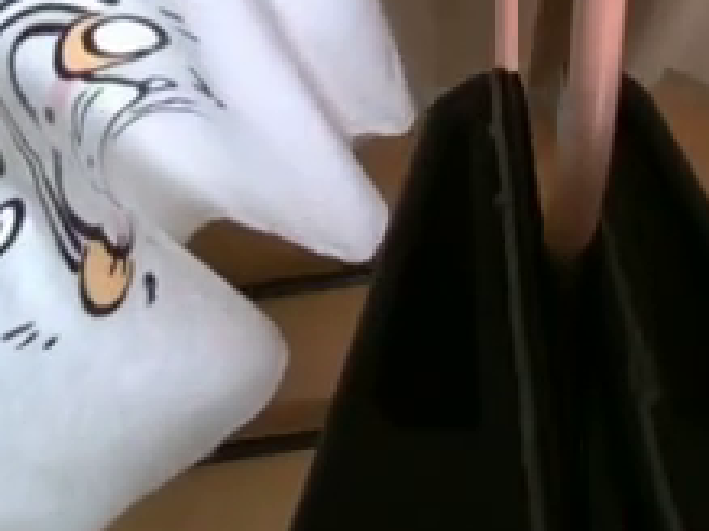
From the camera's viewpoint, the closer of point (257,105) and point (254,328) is point (257,105).
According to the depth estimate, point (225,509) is 115.2 cm from the camera.
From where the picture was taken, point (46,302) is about 41.8 cm away.
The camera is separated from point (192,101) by 50.1 cm.
